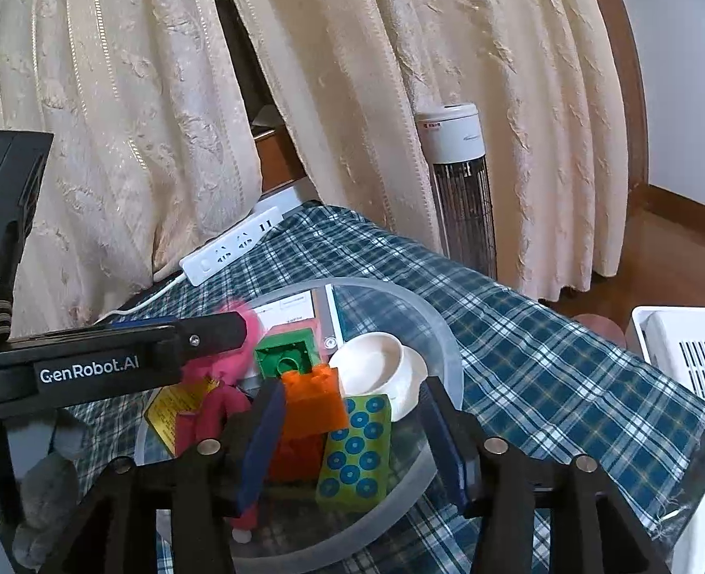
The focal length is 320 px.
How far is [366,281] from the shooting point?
245 mm

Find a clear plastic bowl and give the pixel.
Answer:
(447, 346)

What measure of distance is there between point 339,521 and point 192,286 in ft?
1.397

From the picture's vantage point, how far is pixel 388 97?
424mm

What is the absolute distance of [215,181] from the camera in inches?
15.90

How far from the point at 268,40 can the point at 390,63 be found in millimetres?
224

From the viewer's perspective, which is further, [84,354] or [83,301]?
[83,301]

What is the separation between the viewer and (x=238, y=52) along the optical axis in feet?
1.607

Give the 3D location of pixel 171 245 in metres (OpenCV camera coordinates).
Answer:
(-0.317, -0.076, 0.496)

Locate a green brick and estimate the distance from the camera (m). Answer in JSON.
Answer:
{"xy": [285, 356], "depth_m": 0.168}

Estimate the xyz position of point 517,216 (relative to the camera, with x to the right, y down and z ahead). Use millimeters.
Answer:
(422, -184, 730)

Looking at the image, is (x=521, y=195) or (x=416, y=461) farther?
(x=521, y=195)

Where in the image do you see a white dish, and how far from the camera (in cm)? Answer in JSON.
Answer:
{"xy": [379, 366], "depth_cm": 19.4}

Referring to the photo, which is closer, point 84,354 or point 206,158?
point 84,354

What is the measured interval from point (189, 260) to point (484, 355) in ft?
1.373

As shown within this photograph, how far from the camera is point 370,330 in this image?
9.60 inches

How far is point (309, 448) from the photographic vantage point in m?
0.134

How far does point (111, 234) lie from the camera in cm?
39.7

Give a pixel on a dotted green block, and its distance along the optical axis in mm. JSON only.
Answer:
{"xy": [357, 451], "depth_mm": 131}

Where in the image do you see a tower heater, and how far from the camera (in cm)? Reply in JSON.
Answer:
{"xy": [459, 185], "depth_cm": 54.8}

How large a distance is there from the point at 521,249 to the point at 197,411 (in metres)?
0.842

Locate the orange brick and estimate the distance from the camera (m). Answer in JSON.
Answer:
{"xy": [313, 402], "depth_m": 0.135}

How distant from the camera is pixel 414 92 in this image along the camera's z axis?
0.512m
